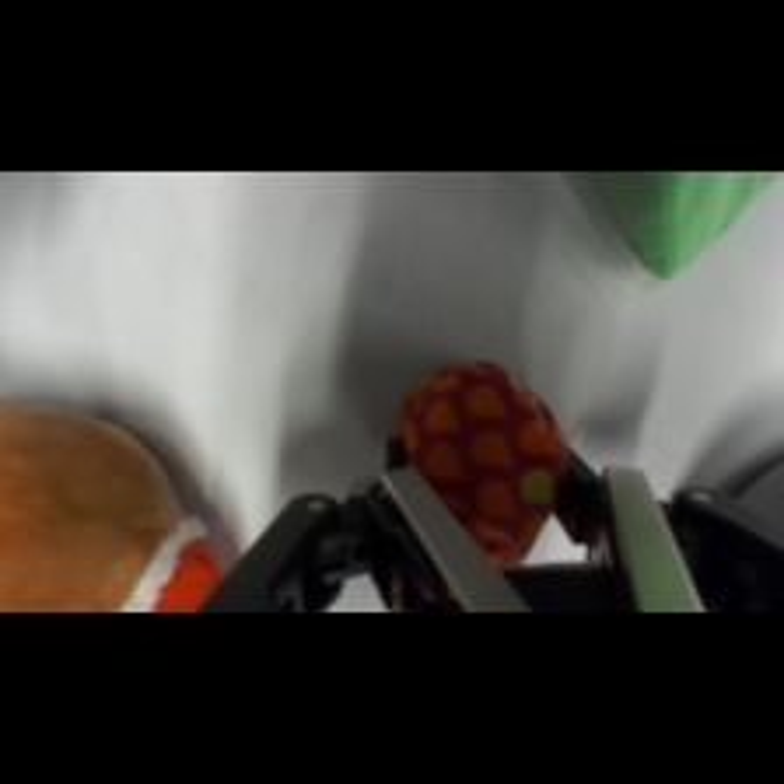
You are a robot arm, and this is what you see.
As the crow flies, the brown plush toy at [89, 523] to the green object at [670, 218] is 19.5 cm.
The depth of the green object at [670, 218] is 13.4 cm.
